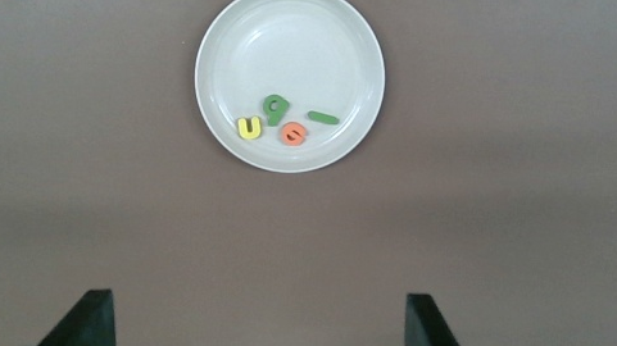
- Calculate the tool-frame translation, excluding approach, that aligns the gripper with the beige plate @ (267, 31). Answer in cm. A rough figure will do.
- left 2 centimeters, then up 11 centimeters
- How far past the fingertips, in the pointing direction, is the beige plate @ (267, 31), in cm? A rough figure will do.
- ~38 centimeters
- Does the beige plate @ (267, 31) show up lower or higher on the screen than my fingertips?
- higher
